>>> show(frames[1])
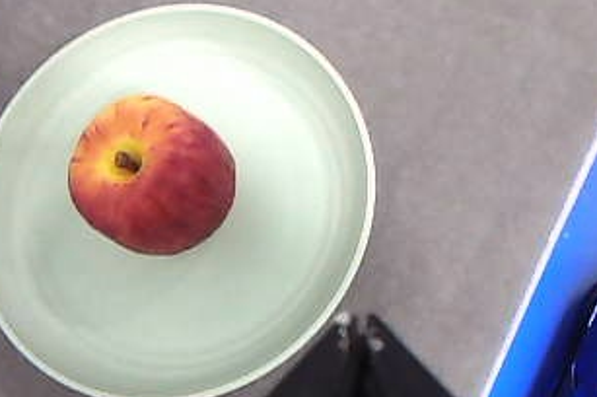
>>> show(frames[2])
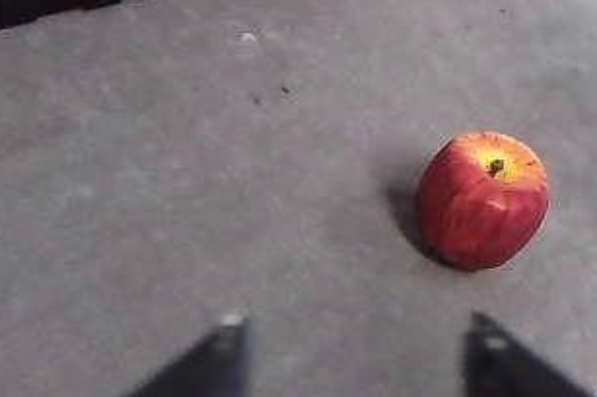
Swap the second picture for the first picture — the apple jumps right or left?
left
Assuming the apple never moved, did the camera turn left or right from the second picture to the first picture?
right
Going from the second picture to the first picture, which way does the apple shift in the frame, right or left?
left
